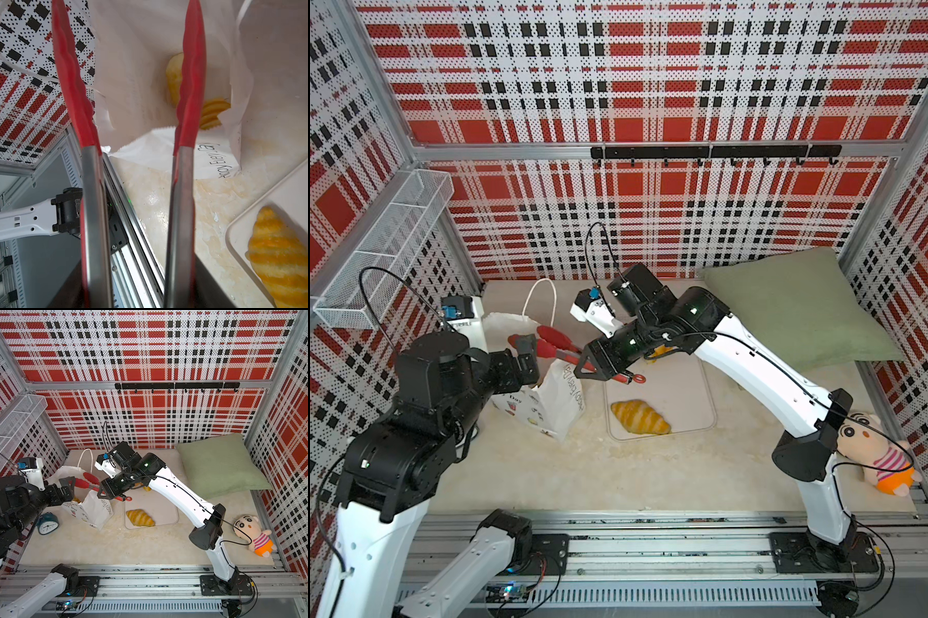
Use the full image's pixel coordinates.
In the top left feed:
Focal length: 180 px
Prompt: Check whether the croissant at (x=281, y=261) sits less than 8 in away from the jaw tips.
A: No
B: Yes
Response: A: No

